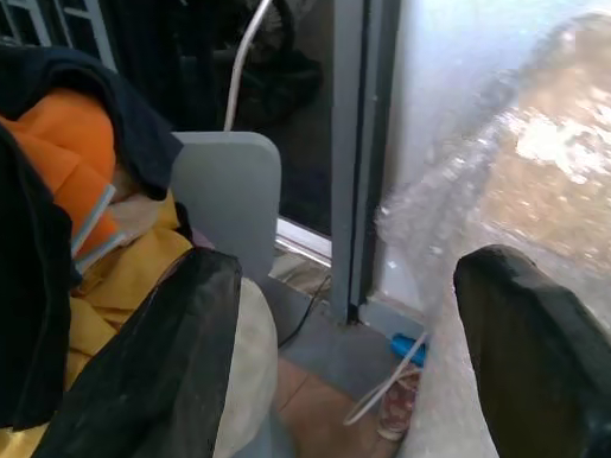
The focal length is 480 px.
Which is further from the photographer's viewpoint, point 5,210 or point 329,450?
point 329,450

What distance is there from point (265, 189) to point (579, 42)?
38.4cm

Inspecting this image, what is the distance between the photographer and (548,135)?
0.154 meters

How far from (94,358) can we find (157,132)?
27.2cm

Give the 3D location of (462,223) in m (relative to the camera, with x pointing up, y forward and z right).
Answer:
(0.002, 0.196, 0.063)

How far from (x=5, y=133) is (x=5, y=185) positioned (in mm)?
24

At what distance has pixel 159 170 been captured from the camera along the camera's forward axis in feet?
1.028

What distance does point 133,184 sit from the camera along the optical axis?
29.5cm

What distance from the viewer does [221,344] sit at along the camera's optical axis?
0.082 metres

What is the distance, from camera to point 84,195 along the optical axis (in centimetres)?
23.1

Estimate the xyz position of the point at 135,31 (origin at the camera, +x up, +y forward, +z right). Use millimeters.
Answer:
(491, 1213, -422)

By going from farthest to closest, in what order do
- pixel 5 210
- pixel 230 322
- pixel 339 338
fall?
pixel 339 338
pixel 5 210
pixel 230 322

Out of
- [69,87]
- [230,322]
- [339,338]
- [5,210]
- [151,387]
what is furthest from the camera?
[339,338]

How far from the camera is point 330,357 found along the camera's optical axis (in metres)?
1.030

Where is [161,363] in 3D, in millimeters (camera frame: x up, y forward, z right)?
(-17, 63, -19)

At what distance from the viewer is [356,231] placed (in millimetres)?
937

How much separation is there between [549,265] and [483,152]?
0.150 feet

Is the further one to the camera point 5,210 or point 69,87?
point 69,87

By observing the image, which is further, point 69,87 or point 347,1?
point 347,1

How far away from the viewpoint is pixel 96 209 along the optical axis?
0.771 ft

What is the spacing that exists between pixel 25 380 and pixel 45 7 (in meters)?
1.250

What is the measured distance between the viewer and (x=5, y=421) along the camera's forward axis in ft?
0.597
